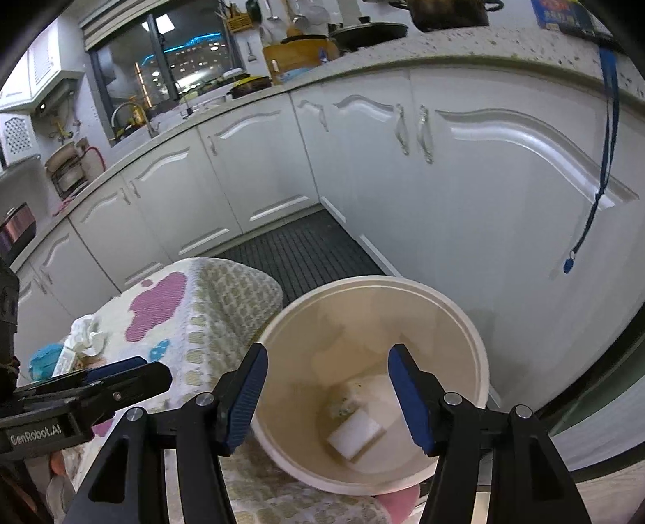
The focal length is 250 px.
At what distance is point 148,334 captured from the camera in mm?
256

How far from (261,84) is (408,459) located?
5.630 ft

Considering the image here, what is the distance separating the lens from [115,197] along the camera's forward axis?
95.5 cm

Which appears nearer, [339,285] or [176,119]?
[339,285]

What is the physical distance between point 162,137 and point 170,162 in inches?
5.56

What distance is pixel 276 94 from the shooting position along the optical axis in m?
1.003

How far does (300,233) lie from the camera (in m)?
1.304

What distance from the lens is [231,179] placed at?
3.846 feet

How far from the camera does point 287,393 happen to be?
31.8cm

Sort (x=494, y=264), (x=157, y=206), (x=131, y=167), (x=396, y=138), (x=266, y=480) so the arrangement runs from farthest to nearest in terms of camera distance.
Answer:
1. (x=157, y=206)
2. (x=131, y=167)
3. (x=396, y=138)
4. (x=494, y=264)
5. (x=266, y=480)

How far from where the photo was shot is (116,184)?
923mm

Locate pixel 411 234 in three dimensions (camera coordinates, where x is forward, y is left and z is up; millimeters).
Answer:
(587, -215, 70)

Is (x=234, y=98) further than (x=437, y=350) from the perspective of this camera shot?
Yes

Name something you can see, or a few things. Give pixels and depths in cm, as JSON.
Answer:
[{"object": "white sponge", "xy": [355, 431], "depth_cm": 36.4}, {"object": "bin", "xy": [478, 347], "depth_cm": 21.7}]

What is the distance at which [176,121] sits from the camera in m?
1.218

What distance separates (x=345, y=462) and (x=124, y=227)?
1.431 metres

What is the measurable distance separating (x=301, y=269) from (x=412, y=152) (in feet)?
2.434

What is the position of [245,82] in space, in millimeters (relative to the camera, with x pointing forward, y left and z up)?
(1164, 443, 1061)
